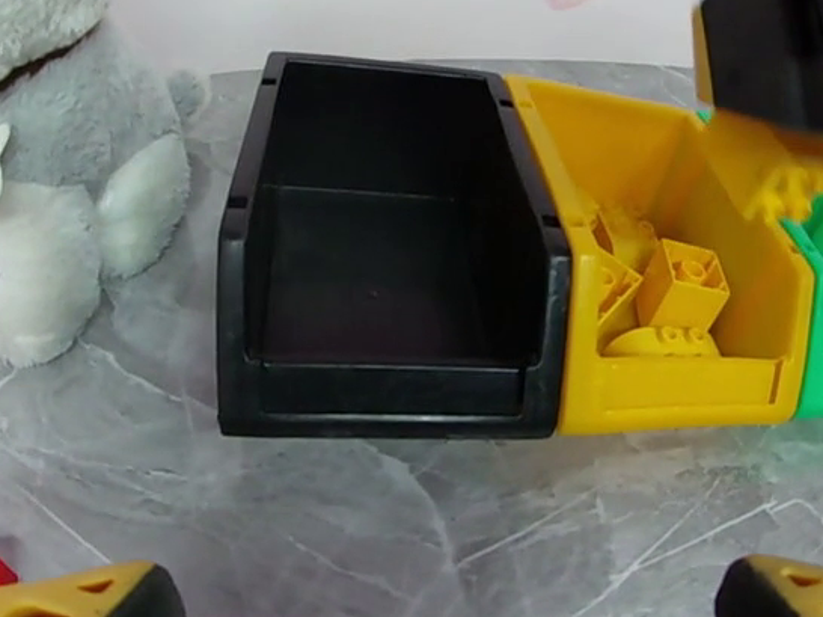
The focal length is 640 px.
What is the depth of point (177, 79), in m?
0.323
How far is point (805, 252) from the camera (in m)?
0.255
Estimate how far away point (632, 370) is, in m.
0.230
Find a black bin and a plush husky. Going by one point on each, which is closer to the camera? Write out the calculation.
Black bin: at (397, 255), depth ≈ 31.5 cm
Plush husky: at (48, 169), depth ≈ 19.2 cm
Compare the depths: 19.2 < 31.5
Closer: plush husky
